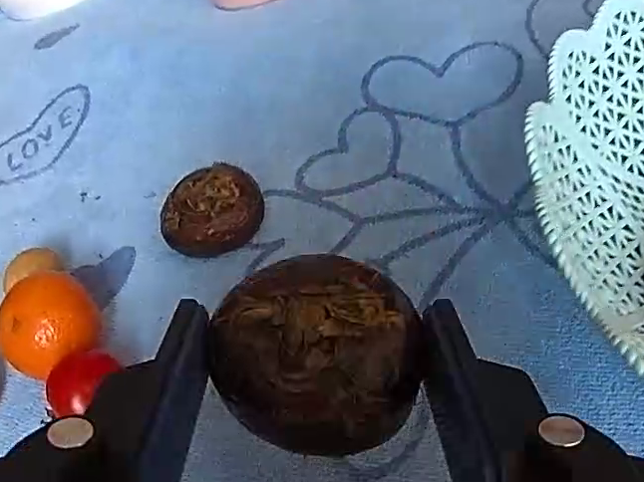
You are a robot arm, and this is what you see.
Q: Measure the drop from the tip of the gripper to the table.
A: Approximately 5.8cm
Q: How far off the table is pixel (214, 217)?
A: Approximately 1.5cm
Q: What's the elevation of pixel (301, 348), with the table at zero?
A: Approximately 7.6cm
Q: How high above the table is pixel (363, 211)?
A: Approximately 0.0cm
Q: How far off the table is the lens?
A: Approximately 17.0cm
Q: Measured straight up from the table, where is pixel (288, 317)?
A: Approximately 7.8cm
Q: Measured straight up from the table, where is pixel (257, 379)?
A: Approximately 7.2cm
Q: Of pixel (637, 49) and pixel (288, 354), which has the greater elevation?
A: Pixel (288, 354)
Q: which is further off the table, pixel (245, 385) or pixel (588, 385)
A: Pixel (245, 385)
